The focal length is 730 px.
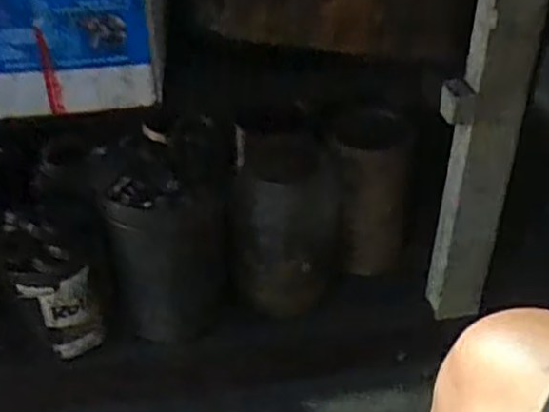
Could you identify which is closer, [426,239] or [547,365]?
[547,365]

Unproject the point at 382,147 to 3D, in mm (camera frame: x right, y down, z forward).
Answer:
(152, -83, 1027)

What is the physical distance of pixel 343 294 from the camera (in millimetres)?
1072

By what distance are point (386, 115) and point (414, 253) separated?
21.5 cm

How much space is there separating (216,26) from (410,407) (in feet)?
1.955

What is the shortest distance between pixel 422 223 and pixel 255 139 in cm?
27.1

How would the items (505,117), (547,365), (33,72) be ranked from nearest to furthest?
1. (547,365)
2. (33,72)
3. (505,117)

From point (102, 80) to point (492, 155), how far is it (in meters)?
0.474

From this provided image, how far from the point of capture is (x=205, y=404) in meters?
1.074

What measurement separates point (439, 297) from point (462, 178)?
0.214m

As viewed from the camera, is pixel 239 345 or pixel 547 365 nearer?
pixel 547 365

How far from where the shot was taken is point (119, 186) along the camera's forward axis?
88.2 centimetres

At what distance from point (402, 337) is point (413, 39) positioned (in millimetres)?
443

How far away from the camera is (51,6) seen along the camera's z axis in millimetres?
737

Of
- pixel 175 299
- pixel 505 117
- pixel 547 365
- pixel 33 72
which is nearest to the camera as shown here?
pixel 547 365

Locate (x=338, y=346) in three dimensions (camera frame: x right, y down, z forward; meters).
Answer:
(0.093, 0.206, 1.079)

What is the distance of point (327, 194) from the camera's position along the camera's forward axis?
101.0 cm

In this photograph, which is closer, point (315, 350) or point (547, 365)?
point (547, 365)

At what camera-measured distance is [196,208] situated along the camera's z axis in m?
0.927

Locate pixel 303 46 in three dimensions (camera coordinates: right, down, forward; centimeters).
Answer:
(3.4, -18.6, 85.2)

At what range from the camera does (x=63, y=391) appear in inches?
39.65

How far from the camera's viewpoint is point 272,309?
1041mm

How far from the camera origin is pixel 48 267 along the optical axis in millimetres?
908
